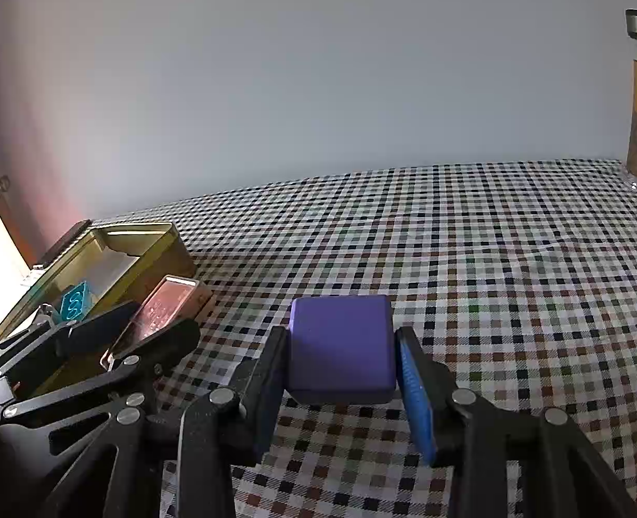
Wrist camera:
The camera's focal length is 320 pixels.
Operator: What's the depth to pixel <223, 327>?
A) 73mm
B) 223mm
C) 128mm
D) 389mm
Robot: B) 223mm
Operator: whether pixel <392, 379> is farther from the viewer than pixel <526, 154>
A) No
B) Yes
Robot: A) No
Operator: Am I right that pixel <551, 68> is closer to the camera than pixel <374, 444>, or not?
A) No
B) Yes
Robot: A) No
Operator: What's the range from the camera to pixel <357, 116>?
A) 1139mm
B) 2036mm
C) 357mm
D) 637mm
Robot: C) 357mm
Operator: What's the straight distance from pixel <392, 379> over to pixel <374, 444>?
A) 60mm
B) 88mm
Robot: A) 60mm
